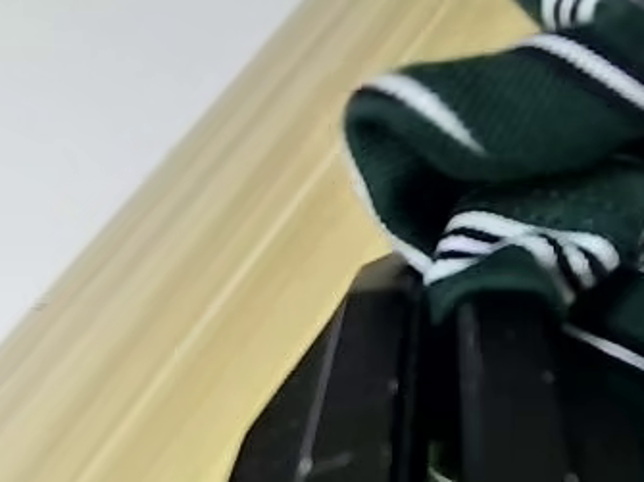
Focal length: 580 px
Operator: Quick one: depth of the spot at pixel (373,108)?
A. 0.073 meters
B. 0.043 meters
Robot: A.
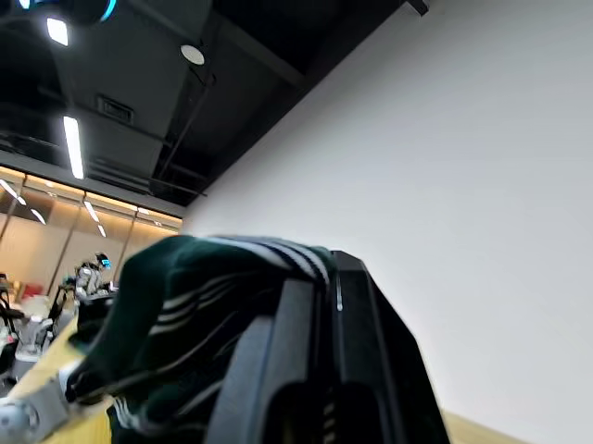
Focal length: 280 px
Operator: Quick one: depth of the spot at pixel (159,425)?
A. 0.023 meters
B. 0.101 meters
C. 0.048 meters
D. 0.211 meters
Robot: B.
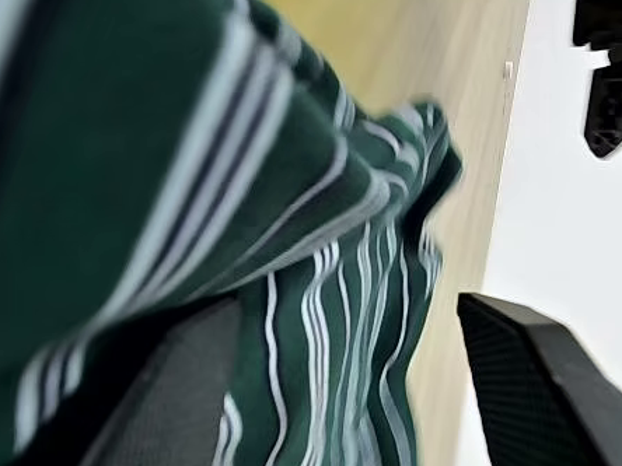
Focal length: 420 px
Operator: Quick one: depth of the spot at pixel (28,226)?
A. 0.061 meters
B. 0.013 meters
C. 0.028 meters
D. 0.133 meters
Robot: A.
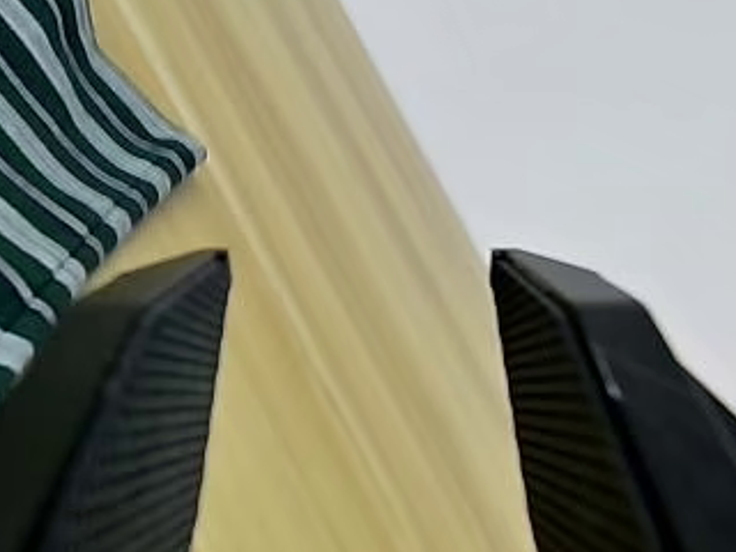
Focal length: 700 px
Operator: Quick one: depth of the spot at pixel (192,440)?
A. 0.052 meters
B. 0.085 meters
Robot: B.
